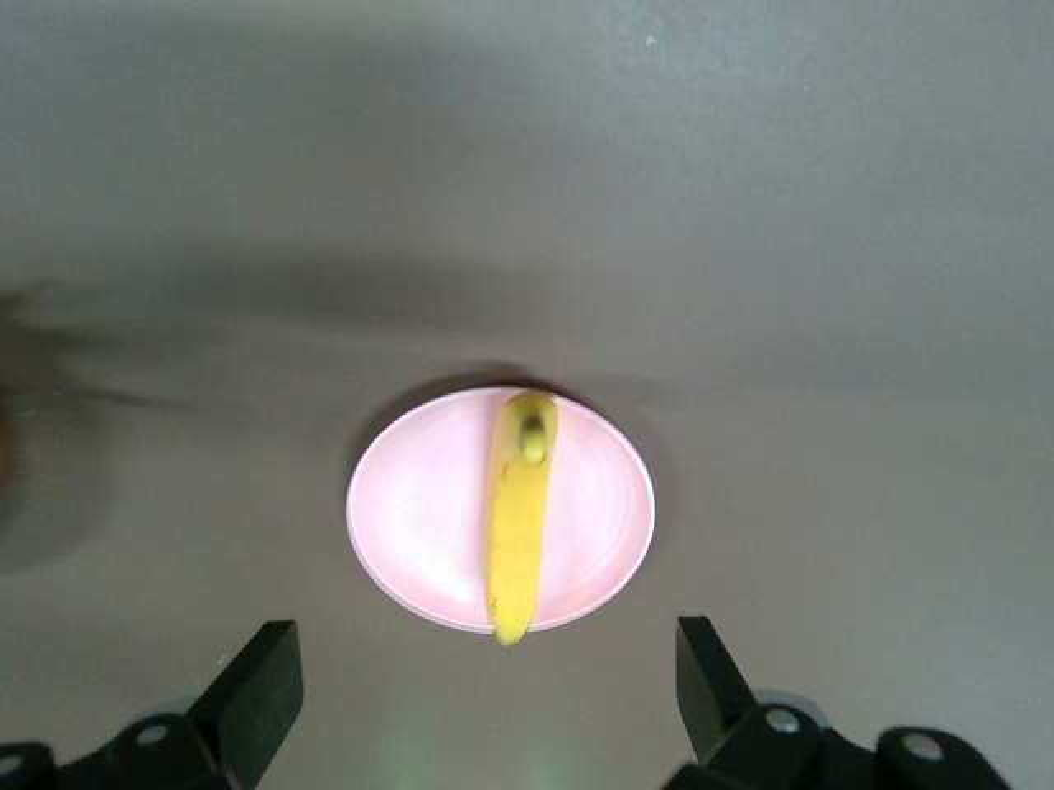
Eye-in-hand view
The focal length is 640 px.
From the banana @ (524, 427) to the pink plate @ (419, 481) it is 4 inches.
